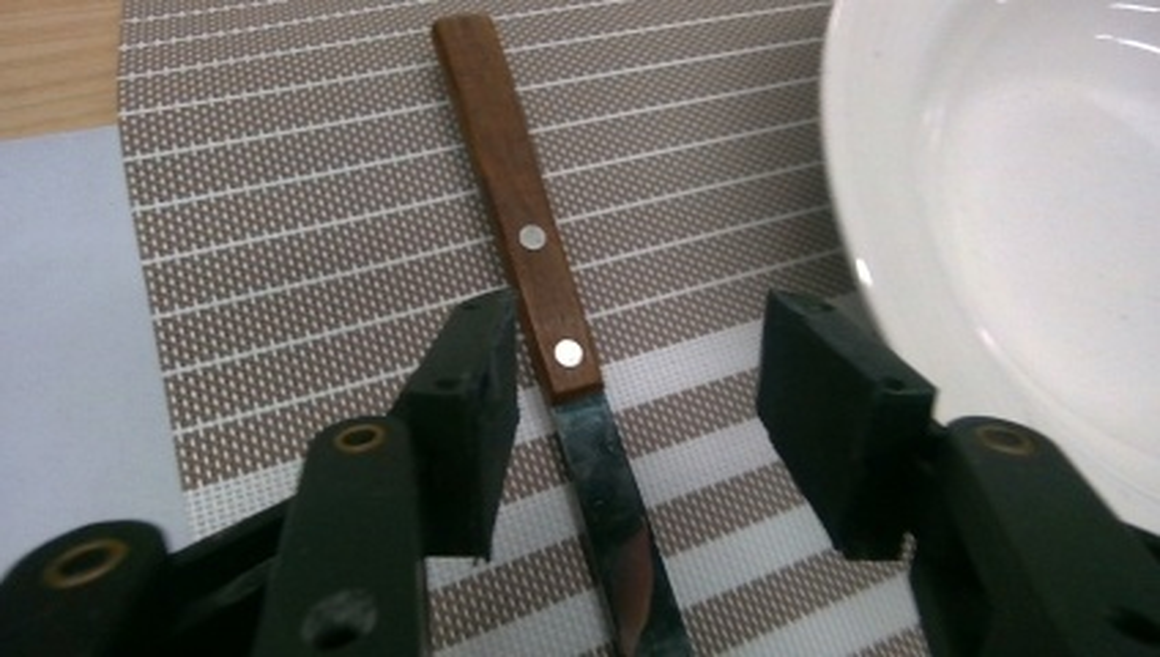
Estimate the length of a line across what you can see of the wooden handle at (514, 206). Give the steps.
Physical size ≈ 1.3 cm
Endpoints: (490, 214), (545, 197)
Size in the image = √((545 − 490)² + (214 − 197)²) = 58 px
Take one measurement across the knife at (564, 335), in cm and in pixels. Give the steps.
Physical size ≈ 1.3 cm
Endpoints: (533, 346), (590, 328)
Size in the image = √((590 − 533)² + (346 − 328)²) = 60 px
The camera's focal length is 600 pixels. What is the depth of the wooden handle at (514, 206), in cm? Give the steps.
Distance from the camera = focal length × physical size / size in the image = 600 × 1.3 / 58 = 13.4 cm
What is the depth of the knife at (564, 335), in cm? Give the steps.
Distance from the camera = focal length × physical size / size in the image = 600 × 1.3 / 60 = 13.0 cm
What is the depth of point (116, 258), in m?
0.130
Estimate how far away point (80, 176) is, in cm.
13.3
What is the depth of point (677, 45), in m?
0.170
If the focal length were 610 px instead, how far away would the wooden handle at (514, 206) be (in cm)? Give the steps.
Distance from the camera = focal length × physical size / size in the image = 610 × 1.3 / 58 = 13.7 cm
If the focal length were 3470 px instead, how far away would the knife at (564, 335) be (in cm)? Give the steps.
Distance from the camera = focal length × physical size / size in the image = 3470 × 1.3 / 60 = 75.2 cm
